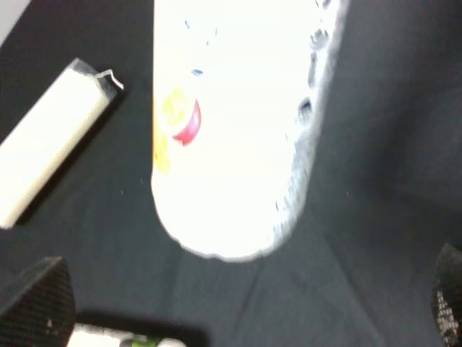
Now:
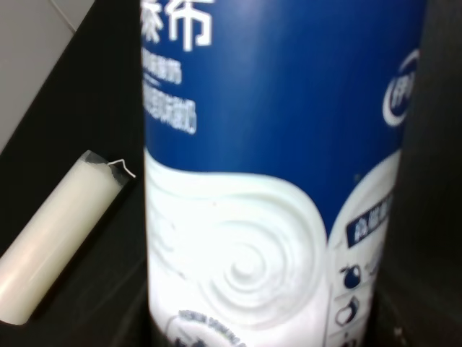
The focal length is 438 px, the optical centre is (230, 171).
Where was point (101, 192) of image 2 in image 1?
[89, 101]
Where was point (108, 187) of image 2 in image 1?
[97, 97]
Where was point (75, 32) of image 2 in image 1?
out of view
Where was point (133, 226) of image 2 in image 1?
[120, 140]
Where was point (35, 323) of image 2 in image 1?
[19, 228]
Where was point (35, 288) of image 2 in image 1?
[21, 191]
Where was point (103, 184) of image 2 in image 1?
[91, 93]
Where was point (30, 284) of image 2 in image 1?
[16, 186]
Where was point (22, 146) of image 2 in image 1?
[9, 58]
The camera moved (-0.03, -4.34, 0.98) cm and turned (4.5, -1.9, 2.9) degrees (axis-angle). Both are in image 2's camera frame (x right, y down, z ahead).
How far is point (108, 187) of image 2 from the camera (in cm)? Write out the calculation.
Same point in image 1: (97, 97)
Lens distortion: small
Without the rotation = (97, 97) rotated by (-4.5, 1.9, -2.9) degrees = (111, 139)
Disparity in y = 139 - 187 = -48 px
Pixels from centre = 139 - 171 = -32 px
Depth = (focal length * move down - pixels from centre * move ahead) / disparity = (438 * (-4.34) - (-32) * 0.98) / (-48) = (-1900.92 - (-31.36)) / (-48) = -1869.56 / (-48) = 38.9 cm
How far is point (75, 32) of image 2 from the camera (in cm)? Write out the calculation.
Same point in image 1: out of view, so can't triangulate
Depth ~ 48.9 cm
